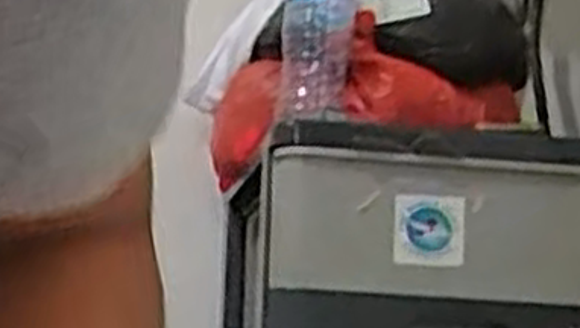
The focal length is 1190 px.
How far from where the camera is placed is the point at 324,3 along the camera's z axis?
4.768ft

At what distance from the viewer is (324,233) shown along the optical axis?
1.273 metres

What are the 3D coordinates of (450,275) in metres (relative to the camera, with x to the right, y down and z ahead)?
(0.168, 0.118, 1.268)

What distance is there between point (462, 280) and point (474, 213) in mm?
74

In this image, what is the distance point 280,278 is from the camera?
1.253 metres

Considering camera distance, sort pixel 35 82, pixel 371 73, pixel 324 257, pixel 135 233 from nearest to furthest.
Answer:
pixel 35 82 → pixel 135 233 → pixel 324 257 → pixel 371 73

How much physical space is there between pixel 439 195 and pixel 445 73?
21.4 cm

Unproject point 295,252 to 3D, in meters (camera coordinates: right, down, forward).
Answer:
(0.005, 0.094, 1.262)

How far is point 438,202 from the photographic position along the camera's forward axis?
1301 millimetres

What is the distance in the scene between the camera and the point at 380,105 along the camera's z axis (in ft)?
4.663

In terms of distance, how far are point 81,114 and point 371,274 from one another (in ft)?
3.099

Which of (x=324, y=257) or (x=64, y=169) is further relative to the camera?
(x=324, y=257)

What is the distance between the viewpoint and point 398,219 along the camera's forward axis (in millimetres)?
1291

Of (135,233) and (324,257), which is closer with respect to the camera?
(135,233)

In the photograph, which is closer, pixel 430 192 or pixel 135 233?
pixel 135 233

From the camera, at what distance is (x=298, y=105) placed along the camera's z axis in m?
1.419

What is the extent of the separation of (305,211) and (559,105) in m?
0.731

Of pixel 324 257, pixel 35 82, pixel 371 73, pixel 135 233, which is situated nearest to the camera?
pixel 35 82

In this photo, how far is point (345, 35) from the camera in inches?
58.70

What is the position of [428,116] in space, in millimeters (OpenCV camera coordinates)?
(161, -56, 1395)

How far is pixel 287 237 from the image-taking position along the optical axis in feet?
4.159

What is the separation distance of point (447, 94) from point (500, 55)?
15.0 centimetres

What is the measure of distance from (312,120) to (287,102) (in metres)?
0.052
